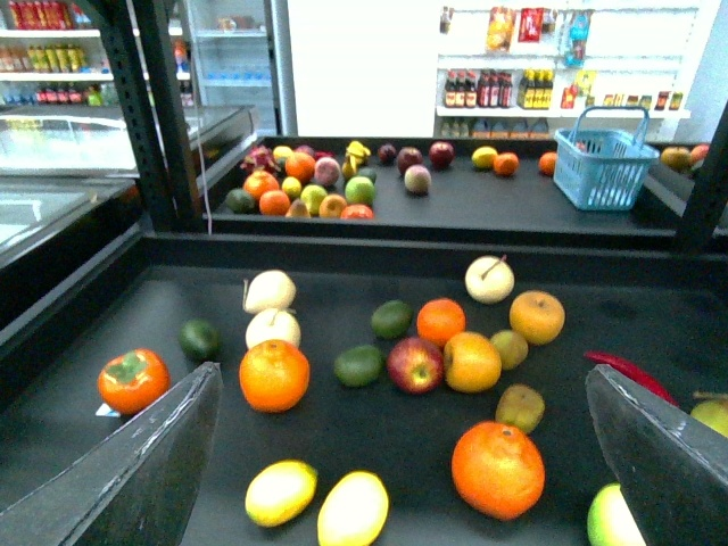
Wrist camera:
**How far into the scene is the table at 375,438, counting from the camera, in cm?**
59.4

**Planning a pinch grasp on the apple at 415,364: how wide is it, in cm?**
8.0

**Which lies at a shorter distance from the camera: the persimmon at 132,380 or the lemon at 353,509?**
lemon

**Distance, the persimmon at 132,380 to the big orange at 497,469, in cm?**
46.8

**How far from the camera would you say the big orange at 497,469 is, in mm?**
474

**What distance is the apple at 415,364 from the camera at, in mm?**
637

